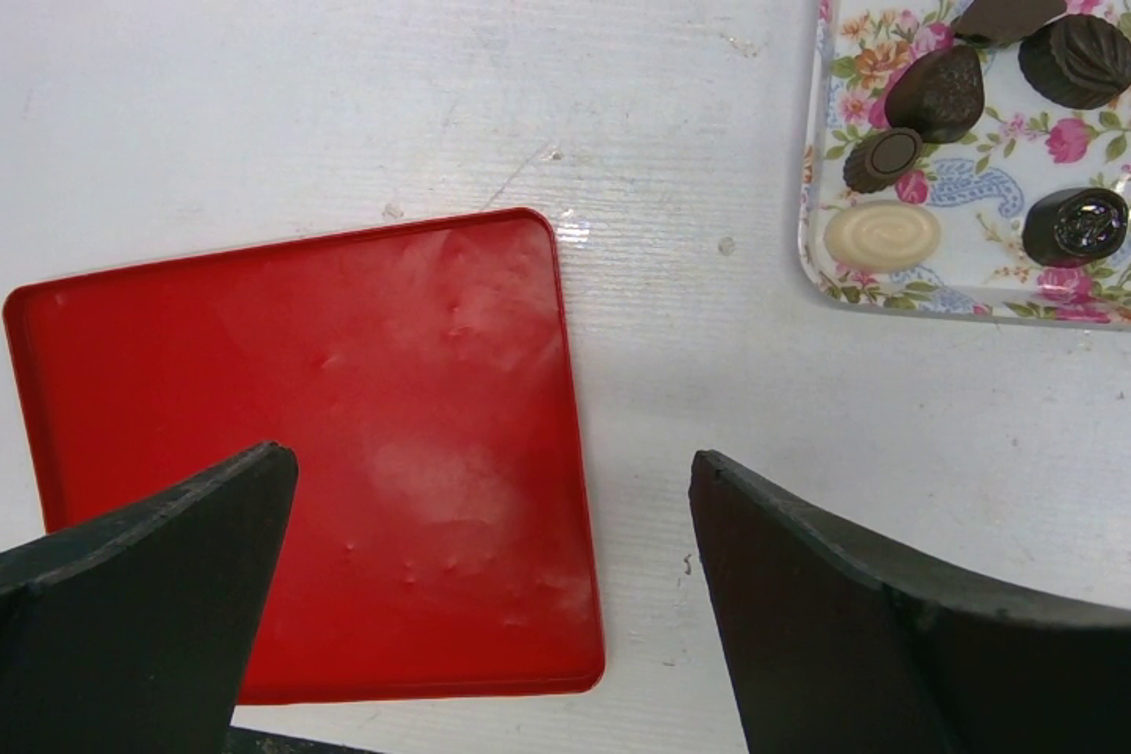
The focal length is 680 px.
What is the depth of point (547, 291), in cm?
27.9
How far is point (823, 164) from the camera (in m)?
0.26
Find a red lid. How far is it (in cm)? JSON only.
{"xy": [321, 344], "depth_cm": 29.5}
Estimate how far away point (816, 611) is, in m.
0.09
